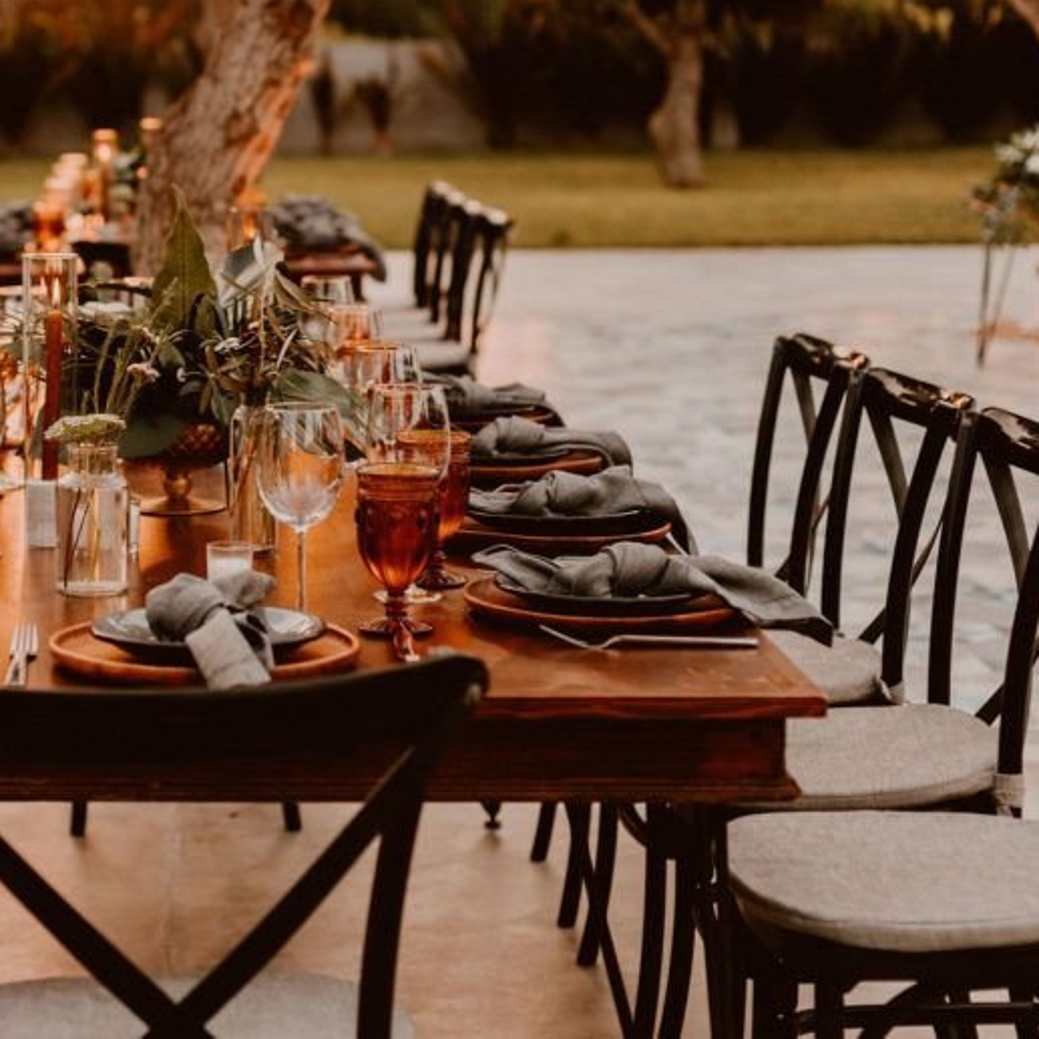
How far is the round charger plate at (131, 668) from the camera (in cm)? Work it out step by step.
Endpoints: (49, 654), (359, 656)
Real size ≈ 31.7 cm
Size in pixels = sqrt((359 - 49)^2 + (656 - 654)^2) = 310 px
Focal length ≈ 2400 px
Distance = focal length * real size / size in pixels = 2400 * 31.7 / 310 = 245.4 cm
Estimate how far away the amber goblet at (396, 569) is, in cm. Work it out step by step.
Endpoints: (403, 460), (396, 661)
Real size ≈ 21.0 cm
Size in pixels = sqrt((403 - 396)^2 + (661 - 460)^2) = 201 px
Distance = focal length * real size / size in pixels = 2400 * 21.0 / 201 = 250.7 cm
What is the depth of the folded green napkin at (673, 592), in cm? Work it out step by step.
Endpoints: (487, 569), (802, 597)
Real size ≈ 35.3 cm
Size in pixels = sqrt((802 - 487)^2 + (597 - 569)^2) = 316 px
Distance = focal length * real size / size in pixels = 2400 * 35.3 / 316 = 268.1 cm
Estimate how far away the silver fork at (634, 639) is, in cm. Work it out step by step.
Endpoints: (544, 635), (758, 646)
Real size ≈ 22.8 cm
Size in pixels = sqrt((758 - 544)^2 + (646 - 635)^2) = 214 px
Distance = focal length * real size / size in pixels = 2400 * 22.8 / 214 = 255.7 cm
